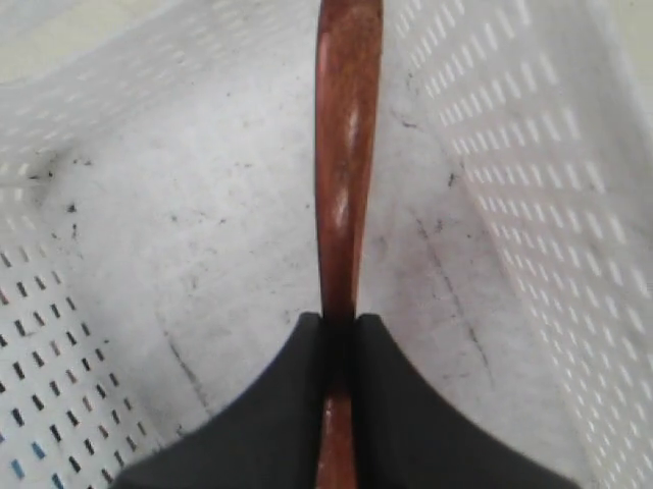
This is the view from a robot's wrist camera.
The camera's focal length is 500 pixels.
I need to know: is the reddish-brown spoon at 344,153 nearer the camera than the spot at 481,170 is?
Yes.

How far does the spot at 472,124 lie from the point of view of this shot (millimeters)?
It's 155 mm away.

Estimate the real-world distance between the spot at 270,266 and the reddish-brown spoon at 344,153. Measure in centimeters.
Roughly 7.4 cm in a straight line.

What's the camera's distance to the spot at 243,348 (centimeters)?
Roughly 16.9 cm from the viewpoint.

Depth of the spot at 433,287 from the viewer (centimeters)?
That's 16.5 cm.

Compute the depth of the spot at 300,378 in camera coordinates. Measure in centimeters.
About 8.5 cm from the camera.

